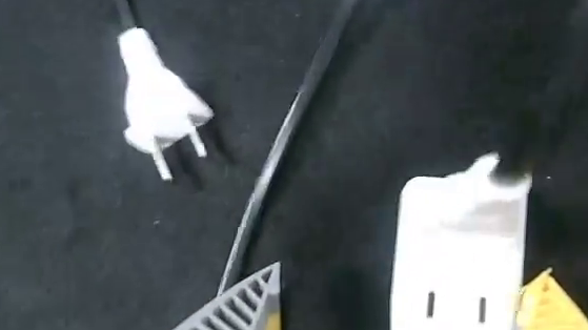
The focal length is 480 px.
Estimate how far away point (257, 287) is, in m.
0.12
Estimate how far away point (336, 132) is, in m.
0.15
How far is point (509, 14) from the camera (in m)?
0.14
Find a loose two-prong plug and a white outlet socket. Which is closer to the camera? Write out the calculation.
Loose two-prong plug: pixel (158, 104), depth: about 14.1 cm
White outlet socket: pixel (452, 294), depth: about 11.7 cm
Depths: 11.7 < 14.1
Answer: white outlet socket
